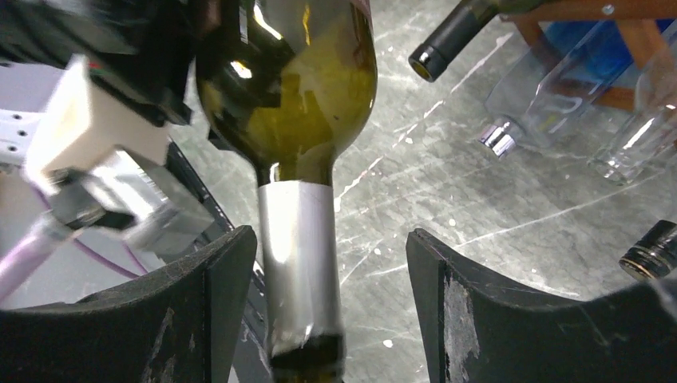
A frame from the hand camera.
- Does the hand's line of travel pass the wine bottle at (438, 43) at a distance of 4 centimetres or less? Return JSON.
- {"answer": false}
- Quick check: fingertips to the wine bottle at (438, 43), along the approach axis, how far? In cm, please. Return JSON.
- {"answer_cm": 18}
